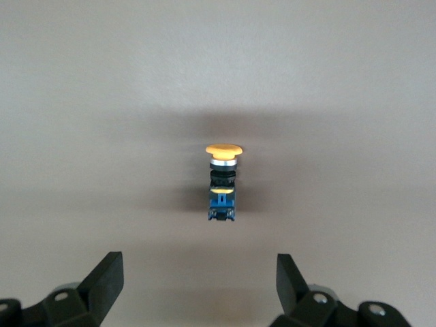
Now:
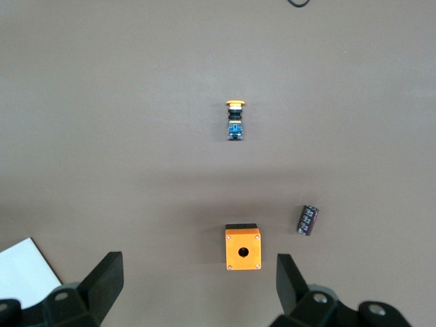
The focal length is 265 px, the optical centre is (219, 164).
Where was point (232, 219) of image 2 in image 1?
out of view
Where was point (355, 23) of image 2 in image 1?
out of view
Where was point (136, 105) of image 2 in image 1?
[43, 143]
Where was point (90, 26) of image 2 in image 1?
out of view
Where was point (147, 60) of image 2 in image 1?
[56, 61]
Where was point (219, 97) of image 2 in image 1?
[196, 135]
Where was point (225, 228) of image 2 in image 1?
out of view
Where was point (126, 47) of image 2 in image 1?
[12, 31]
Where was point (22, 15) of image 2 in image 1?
out of view
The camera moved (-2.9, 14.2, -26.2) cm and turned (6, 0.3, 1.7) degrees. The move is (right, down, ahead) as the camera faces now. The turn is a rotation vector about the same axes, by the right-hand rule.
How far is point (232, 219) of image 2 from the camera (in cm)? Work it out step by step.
In image 1: out of view, so can't triangulate
Estimated depth ≈ 60.1 cm
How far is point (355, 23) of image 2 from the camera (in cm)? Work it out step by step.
In image 1: out of view, so can't triangulate
Estimated depth ≈ 53.9 cm
